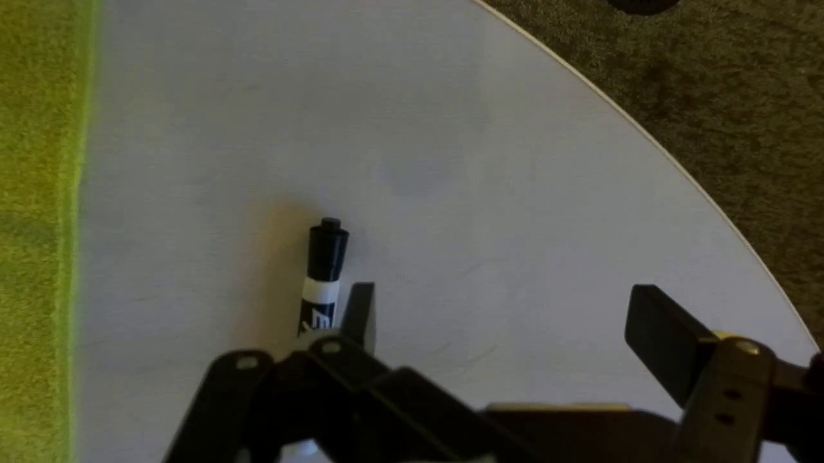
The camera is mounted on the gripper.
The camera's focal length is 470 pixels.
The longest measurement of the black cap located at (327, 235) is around 30 mm.
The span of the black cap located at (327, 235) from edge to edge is 17 mm.
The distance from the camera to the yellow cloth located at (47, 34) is 198 mm.
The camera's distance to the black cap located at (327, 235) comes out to 218 mm.
